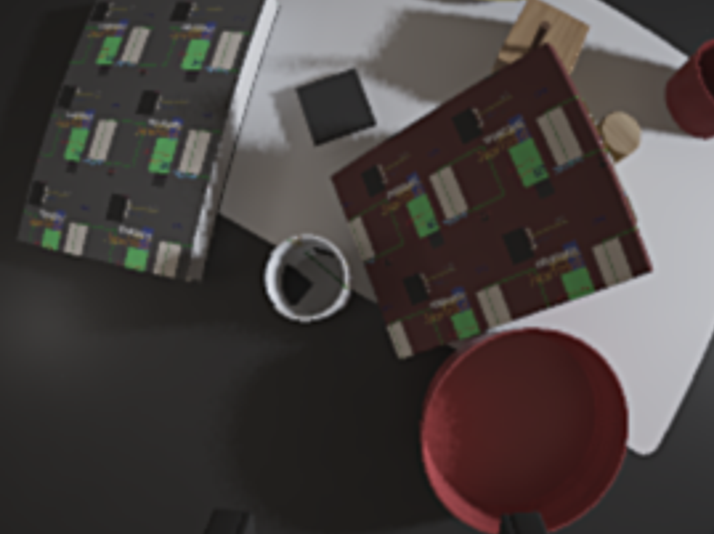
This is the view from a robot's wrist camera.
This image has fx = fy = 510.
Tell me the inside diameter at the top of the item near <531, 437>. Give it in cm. 12.9 centimetres
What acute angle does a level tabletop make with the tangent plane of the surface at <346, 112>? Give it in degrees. 1°
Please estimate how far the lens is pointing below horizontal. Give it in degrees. 83°
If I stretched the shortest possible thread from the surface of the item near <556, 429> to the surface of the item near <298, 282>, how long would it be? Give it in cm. 7.3 centimetres
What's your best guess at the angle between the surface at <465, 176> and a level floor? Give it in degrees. 37°
